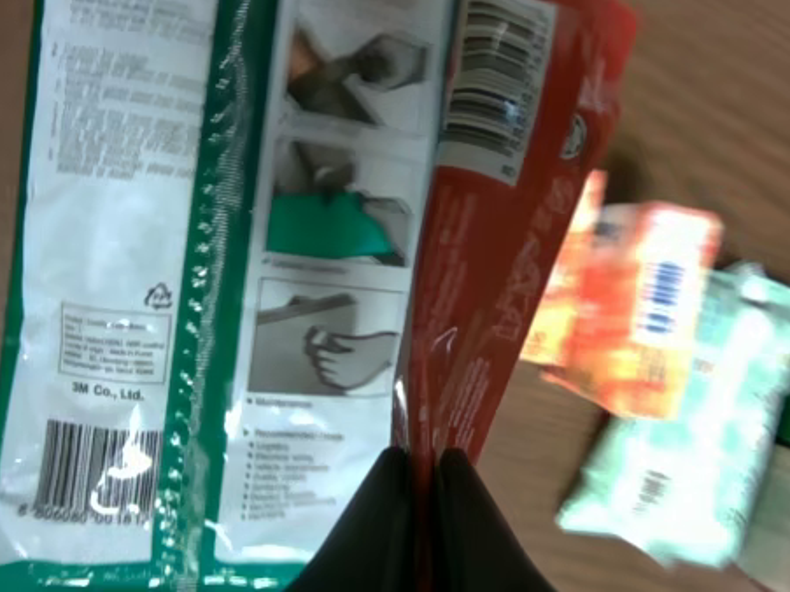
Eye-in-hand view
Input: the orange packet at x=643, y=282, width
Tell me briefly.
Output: roughly 39 mm
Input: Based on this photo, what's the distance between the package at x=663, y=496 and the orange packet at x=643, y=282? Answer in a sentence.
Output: I get 107 mm.
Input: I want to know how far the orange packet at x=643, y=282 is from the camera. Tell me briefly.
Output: About 191 mm.
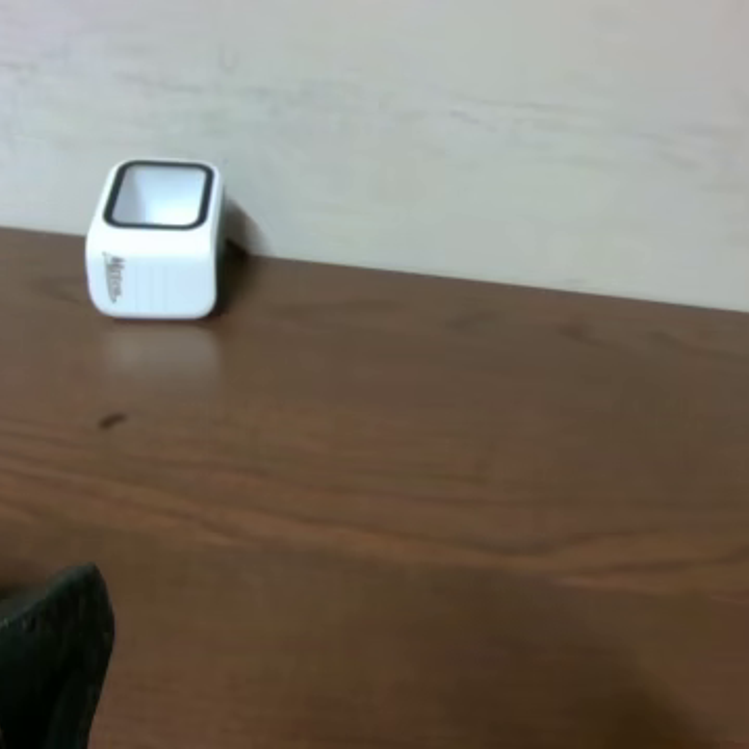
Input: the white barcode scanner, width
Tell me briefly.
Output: roughly 87 mm
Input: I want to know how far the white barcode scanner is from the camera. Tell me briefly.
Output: About 467 mm.
